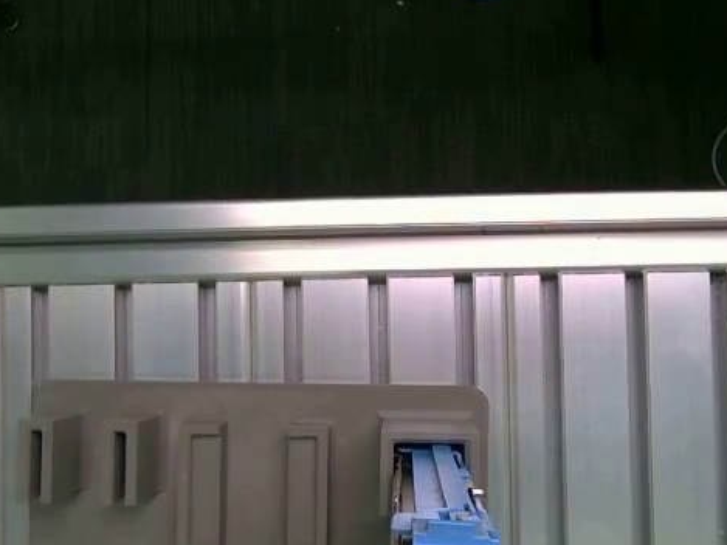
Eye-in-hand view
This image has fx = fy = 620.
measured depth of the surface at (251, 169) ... 114.3 cm
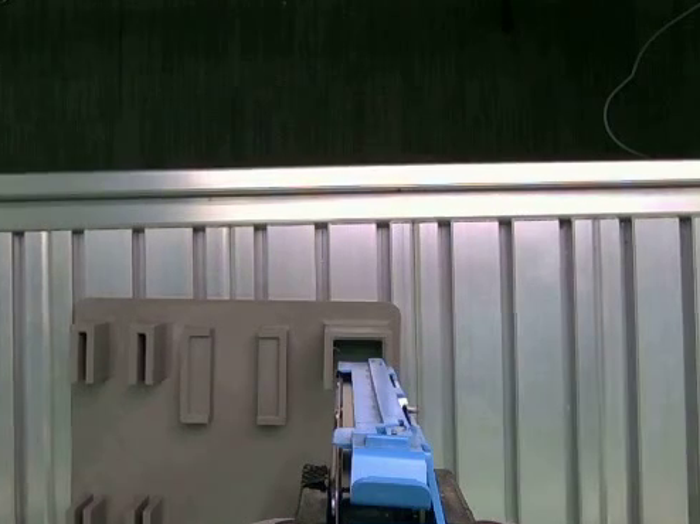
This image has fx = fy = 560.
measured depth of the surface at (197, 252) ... 36.1 cm
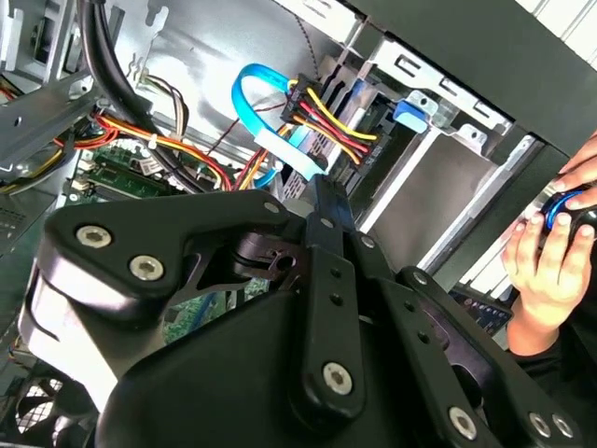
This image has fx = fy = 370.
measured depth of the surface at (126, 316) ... 6.9 cm
